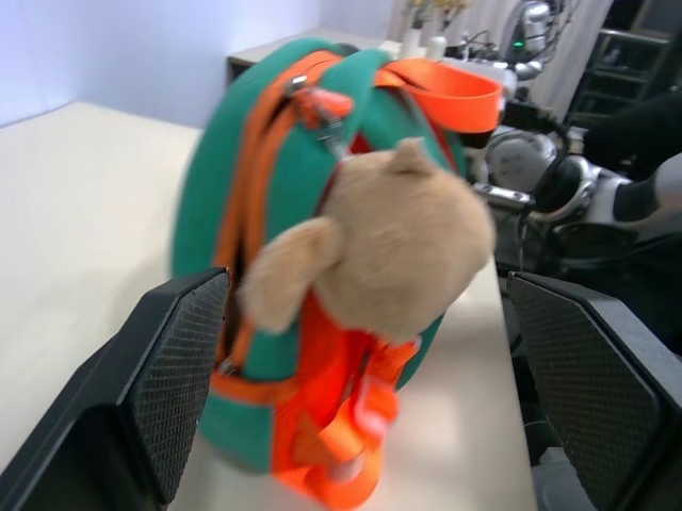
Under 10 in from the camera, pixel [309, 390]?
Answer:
yes
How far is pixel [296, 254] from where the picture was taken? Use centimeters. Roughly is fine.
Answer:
about 15 cm
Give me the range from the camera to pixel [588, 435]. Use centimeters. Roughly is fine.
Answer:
about 7 cm
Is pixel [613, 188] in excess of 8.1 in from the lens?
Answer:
yes
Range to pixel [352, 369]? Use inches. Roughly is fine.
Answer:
about 9 in
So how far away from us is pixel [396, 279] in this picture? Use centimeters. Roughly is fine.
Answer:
about 16 cm
